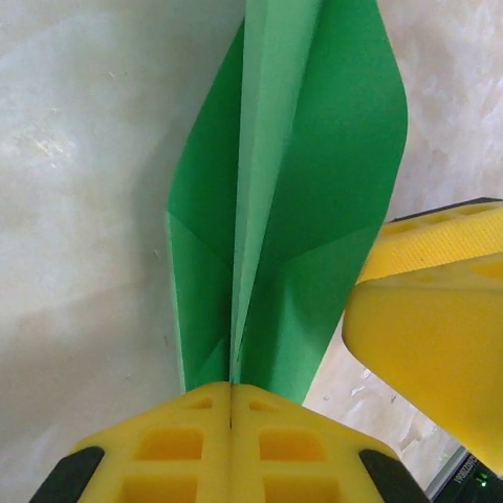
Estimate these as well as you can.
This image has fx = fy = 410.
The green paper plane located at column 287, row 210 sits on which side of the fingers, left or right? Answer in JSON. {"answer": "right"}
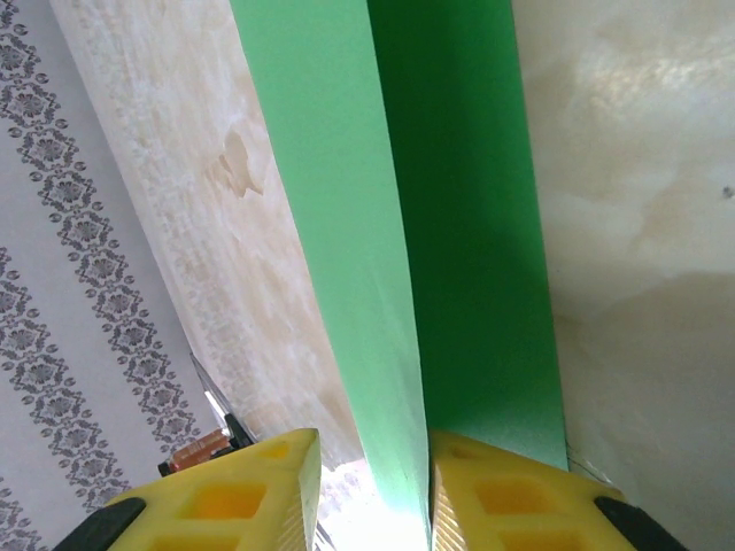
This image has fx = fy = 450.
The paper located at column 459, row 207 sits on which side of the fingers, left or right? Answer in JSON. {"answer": "right"}
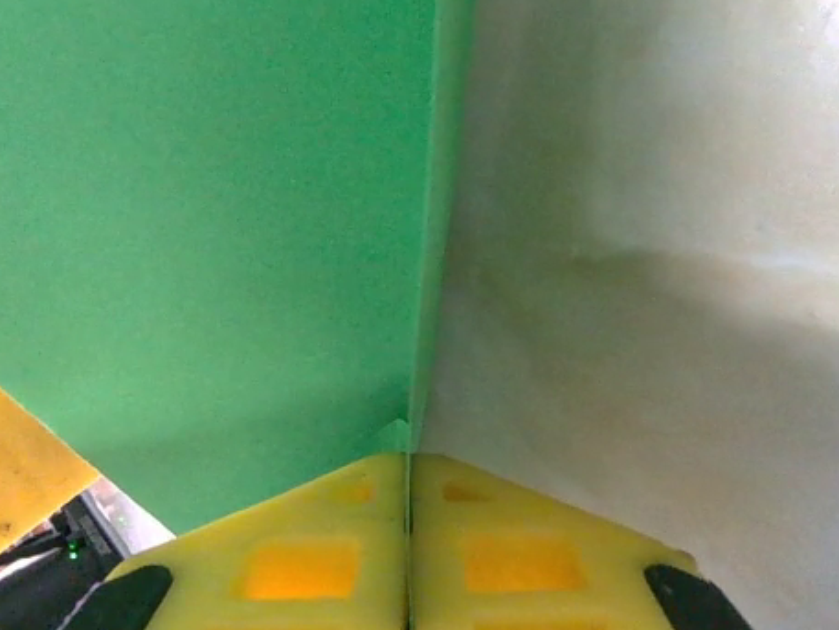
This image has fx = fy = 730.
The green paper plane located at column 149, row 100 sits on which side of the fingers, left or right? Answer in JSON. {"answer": "left"}
